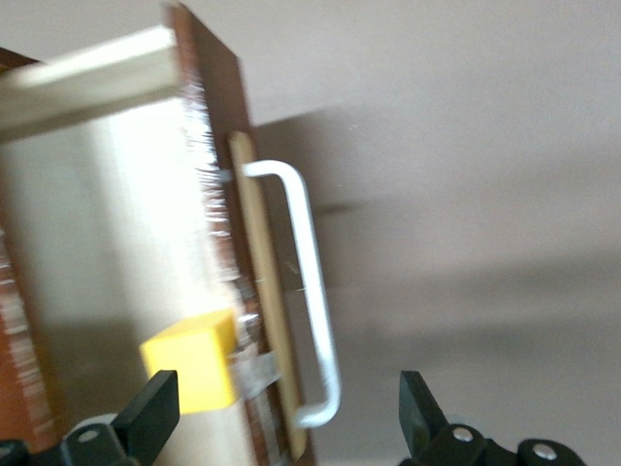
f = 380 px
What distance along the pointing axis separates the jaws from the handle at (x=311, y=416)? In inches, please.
2.6 inches.
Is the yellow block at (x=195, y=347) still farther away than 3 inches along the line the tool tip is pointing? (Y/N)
N.
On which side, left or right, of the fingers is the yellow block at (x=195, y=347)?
Left.
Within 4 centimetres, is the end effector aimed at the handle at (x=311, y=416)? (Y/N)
N.
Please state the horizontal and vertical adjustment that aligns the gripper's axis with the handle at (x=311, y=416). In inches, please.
Right: 0.4 inches; down: 2.2 inches.
